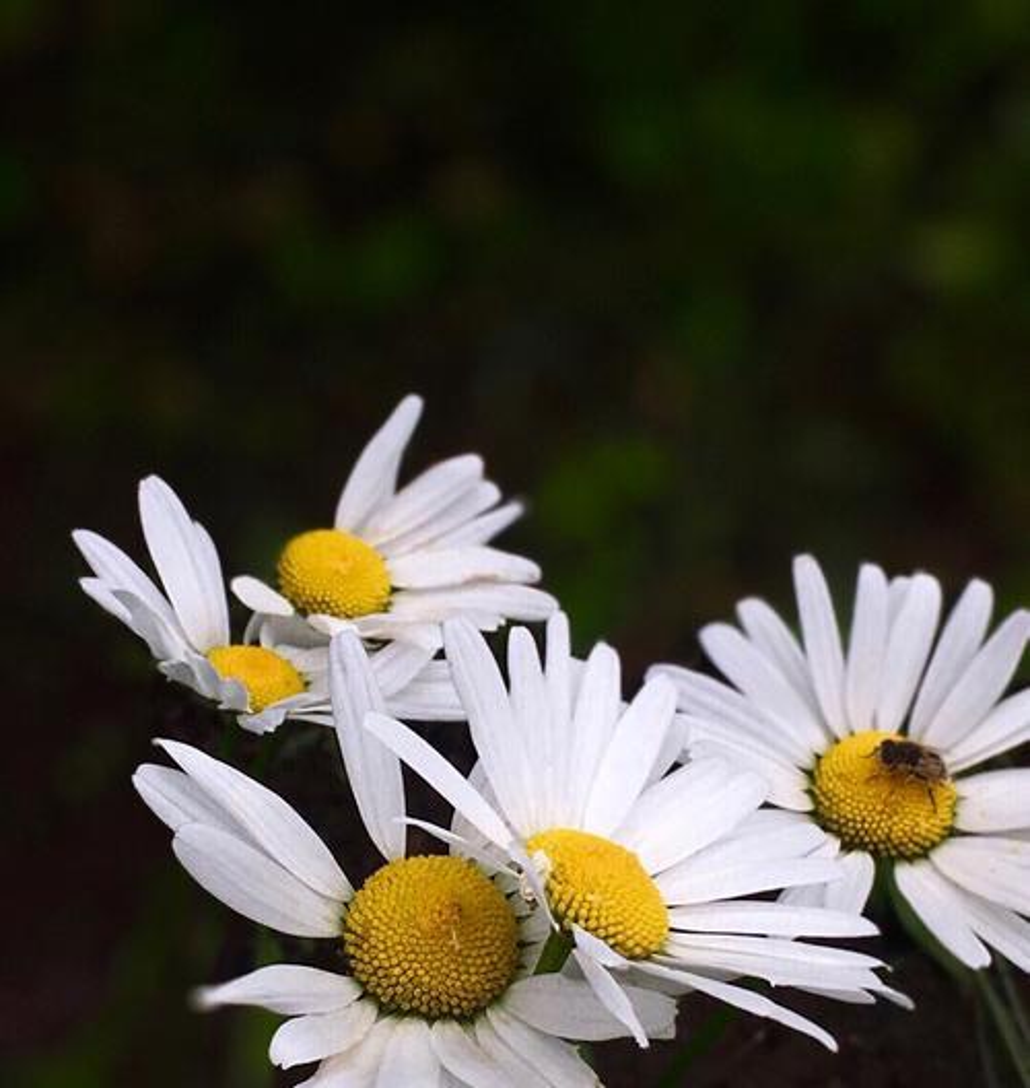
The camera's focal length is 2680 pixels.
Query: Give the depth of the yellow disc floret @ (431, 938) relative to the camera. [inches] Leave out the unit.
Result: 8.9
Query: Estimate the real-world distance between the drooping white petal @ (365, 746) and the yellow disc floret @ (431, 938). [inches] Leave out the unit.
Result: 0.7
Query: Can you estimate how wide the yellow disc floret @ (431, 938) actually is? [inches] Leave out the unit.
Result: 0.6
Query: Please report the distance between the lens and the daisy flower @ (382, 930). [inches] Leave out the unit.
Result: 9.0
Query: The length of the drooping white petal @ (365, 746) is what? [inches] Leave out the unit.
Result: 0.8
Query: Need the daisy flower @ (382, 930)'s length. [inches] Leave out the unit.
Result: 1.8
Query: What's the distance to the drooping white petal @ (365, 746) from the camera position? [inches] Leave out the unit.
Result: 9.2
